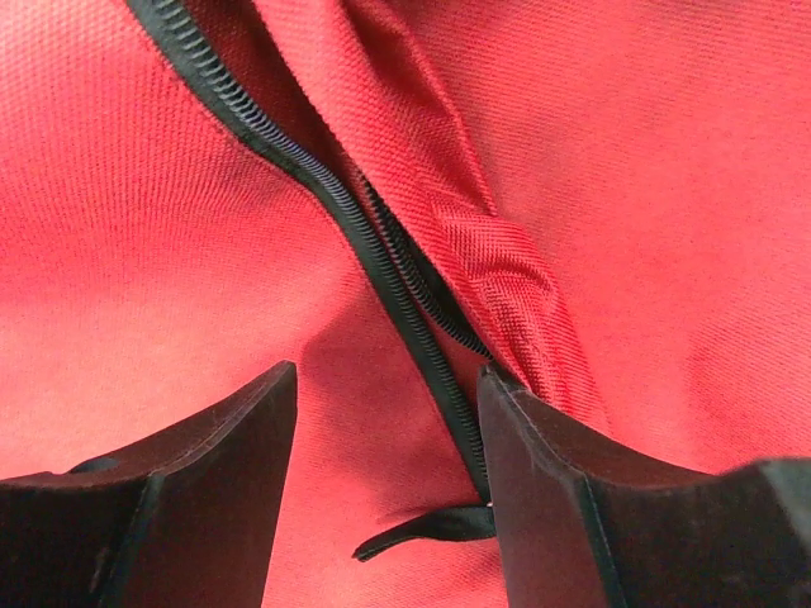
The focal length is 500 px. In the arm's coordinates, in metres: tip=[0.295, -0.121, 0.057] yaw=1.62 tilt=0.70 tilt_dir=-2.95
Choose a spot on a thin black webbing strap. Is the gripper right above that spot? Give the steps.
Thin black webbing strap: at (458, 525)
Going straight down, the gripper lands at: (387, 372)
Offset right in the image ≈ 0.022 m
Offset up in the image ≈ -0.051 m
Image right, in the arm's axes = (cos(yaw), sin(yaw)) = (cos(1.62), sin(1.62)) = (-0.049, 0.999)
Image up, in the arm's axes = (-sin(yaw), cos(yaw)) = (-0.999, -0.049)
Move = offset right × image right + offset up × image up = 0.022 × (-0.049, 0.999) + (-0.051) × (-0.999, -0.049) = (0.050, 0.024) m
New position = tip + move = (0.295, -0.121) + (0.050, 0.024) = (0.345, -0.097) m
Distance to move = √(0.050² + 0.024²) = 0.055 m
Lined up (within 0.02 m)? 0.055 ≥ 0.02, so no
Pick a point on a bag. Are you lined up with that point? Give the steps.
Bag: at (255, 240)
Going straight down, the gripper lands at: (387, 372)
Offset right in the image ≈ -0.032 m
Offset up in the image ≈ 0.040 m
Image right, in the arm's axes = (cos(yaw), sin(yaw)) = (cos(1.62), sin(1.62)) = (-0.049, 0.999)
Image up, in the arm's axes = (-sin(yaw), cos(yaw)) = (-0.999, -0.049)
Move = offset right × image right + offset up × image up = -0.032 × (-0.049, 0.999) + 0.040 × (-0.999, -0.049) = (-0.038, -0.034) m
New position = tip + move = (0.295, -0.121) + (-0.038, -0.034) = (0.257, -0.155) m
Distance to move = √((-0.038)² + (-0.034)²) = 0.051 m
Lined up (within 0.02 m)? 0.051 ≥ 0.02, so no
